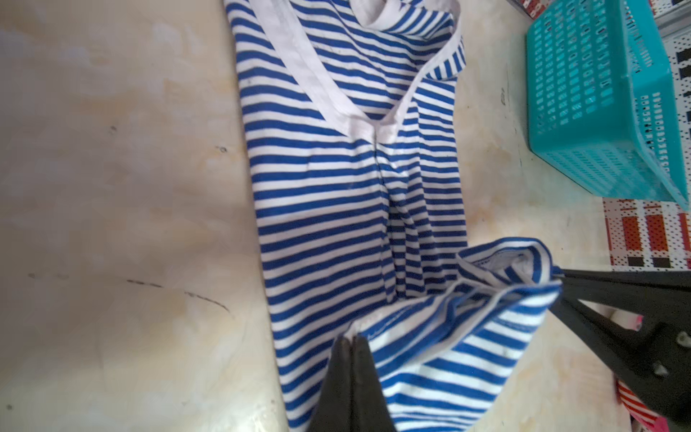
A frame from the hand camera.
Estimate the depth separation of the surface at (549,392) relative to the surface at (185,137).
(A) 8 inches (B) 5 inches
A
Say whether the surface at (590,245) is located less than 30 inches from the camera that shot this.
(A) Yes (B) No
A
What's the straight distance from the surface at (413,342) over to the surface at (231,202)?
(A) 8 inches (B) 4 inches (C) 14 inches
B
